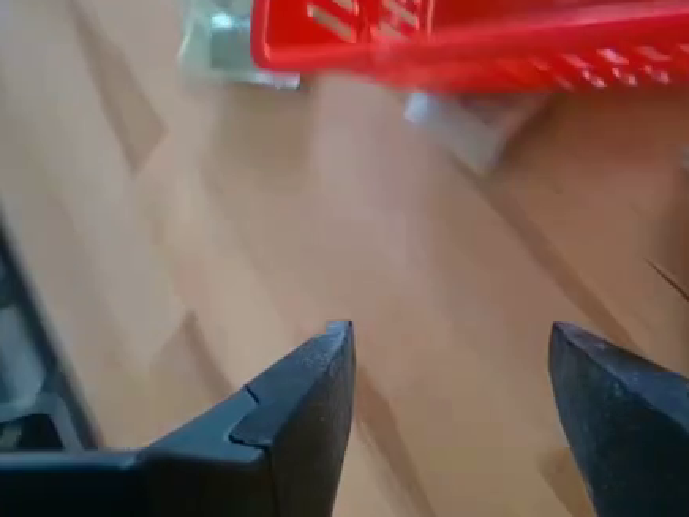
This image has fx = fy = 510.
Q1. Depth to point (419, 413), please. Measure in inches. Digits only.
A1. 6.5

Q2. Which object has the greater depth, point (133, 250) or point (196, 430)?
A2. point (133, 250)

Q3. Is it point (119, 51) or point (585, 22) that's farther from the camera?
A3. point (119, 51)

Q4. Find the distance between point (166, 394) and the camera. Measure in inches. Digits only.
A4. 9.5

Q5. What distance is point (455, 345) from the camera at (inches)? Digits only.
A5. 6.2

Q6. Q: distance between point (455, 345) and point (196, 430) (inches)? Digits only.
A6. 4.2

